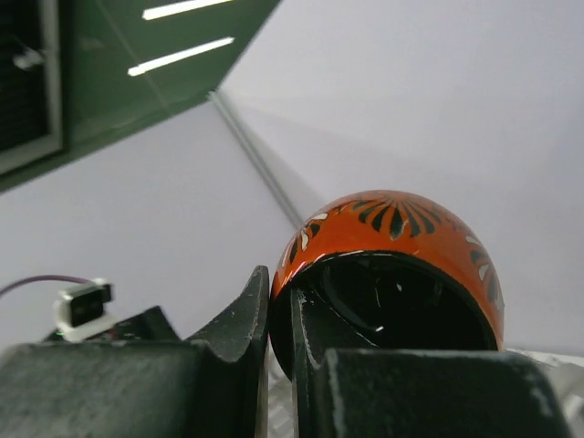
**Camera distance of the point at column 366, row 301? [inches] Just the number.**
5.8

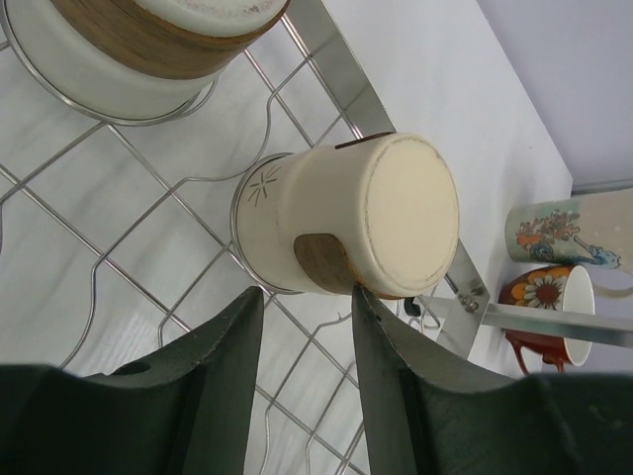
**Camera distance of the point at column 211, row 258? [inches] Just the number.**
9.3

